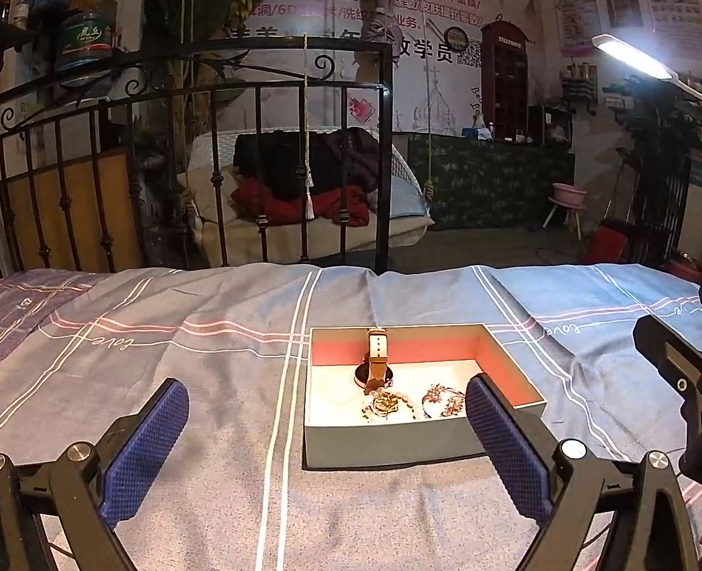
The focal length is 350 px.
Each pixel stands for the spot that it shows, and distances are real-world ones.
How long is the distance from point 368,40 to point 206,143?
1.456 m

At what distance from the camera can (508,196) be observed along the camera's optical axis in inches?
104.87

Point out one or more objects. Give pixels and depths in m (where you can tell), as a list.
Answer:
- bedspread [158, 351]: 0.364 m
- pearl bracelet [383, 403]
- black iron bed rail [216, 179]: 0.800 m
- shallow grey box [385, 446]: 0.238 m
- tan strap [375, 357]: 0.323 m

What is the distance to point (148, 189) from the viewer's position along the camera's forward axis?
192.0 cm

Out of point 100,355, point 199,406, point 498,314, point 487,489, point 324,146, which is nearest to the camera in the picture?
point 487,489

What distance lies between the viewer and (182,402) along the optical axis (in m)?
0.100

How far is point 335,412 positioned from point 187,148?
1915 mm

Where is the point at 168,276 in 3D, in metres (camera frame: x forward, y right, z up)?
(0.549, -0.318, 0.015)

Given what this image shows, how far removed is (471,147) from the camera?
244.7 centimetres

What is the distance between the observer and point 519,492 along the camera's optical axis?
0.223 ft

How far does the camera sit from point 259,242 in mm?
1356

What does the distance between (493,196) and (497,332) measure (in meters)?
2.515

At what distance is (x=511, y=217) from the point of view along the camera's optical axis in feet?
8.972

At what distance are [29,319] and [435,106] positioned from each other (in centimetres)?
300.9

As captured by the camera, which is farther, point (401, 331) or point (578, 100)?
point (578, 100)

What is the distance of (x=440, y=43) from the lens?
7.920 feet

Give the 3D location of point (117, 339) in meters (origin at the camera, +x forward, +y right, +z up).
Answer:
(0.380, -0.306, -0.073)

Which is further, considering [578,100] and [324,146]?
[578,100]
